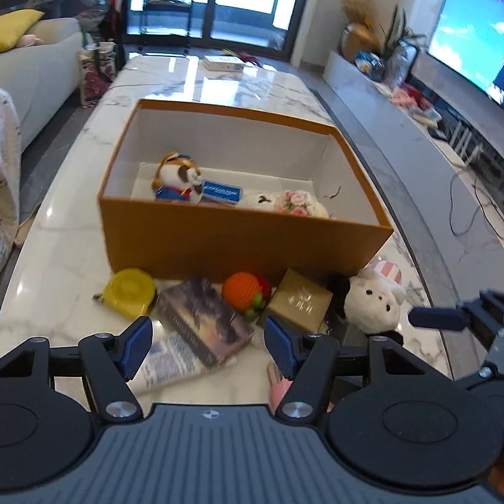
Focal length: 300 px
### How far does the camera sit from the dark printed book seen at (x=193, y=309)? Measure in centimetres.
~28 centimetres

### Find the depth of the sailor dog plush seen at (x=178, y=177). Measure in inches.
~14 inches

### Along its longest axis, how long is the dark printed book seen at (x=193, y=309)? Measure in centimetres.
~9 centimetres

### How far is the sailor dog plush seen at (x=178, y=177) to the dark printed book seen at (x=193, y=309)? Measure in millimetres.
~167 millimetres

